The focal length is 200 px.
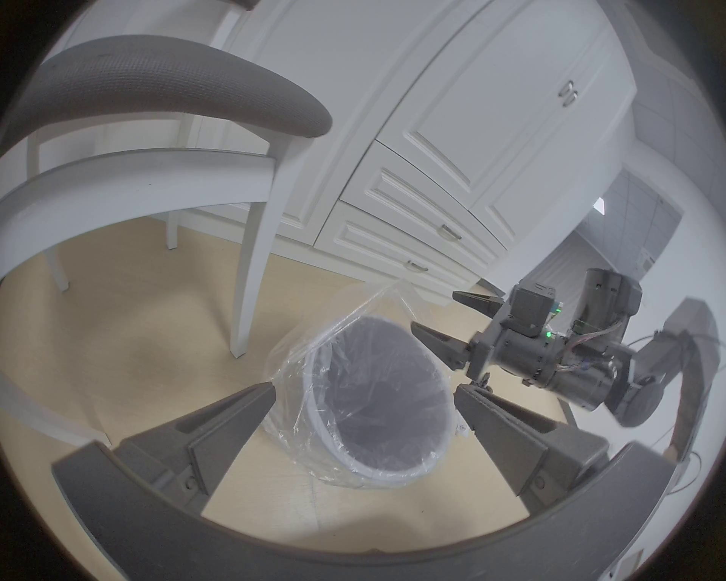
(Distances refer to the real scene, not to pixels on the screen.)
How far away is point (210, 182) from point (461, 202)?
66.8 cm

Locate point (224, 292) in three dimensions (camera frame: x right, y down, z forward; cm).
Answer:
(-34.9, 0.2, 43.1)

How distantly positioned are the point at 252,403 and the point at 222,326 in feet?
1.336

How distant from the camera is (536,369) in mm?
134

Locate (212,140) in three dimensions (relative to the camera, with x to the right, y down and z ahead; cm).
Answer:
(-35.5, -35.5, 31.7)

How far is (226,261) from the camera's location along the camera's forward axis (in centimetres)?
49.1

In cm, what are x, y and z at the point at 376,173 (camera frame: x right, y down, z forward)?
(3.6, -30.9, 46.9)

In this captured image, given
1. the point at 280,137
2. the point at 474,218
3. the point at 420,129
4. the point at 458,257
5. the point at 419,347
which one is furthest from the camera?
the point at 458,257

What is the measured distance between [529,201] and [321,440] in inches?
37.69

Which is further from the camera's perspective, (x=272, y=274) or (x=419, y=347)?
(x=272, y=274)

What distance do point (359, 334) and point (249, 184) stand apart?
264 millimetres

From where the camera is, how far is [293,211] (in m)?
0.513

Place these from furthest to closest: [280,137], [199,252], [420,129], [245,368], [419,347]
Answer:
[199,252] → [420,129] → [245,368] → [419,347] → [280,137]

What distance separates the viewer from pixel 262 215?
0.165 meters

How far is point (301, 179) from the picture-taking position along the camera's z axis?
0.450 metres

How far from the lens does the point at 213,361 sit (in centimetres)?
32.2

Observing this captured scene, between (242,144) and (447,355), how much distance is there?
0.575m

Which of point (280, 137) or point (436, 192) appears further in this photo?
point (436, 192)

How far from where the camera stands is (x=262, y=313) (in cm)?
45.9

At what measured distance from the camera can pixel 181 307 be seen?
0.341 metres

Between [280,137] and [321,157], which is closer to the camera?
[280,137]

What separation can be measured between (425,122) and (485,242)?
530mm

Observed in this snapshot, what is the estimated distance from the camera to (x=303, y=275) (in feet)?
2.069
